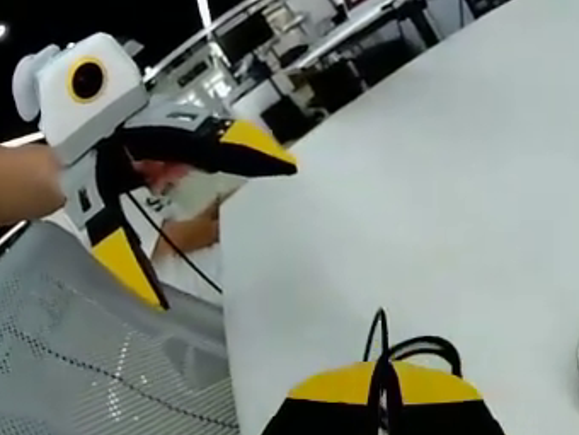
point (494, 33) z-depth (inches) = 16.4
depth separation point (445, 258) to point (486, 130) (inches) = 2.4
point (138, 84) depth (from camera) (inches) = 8.2
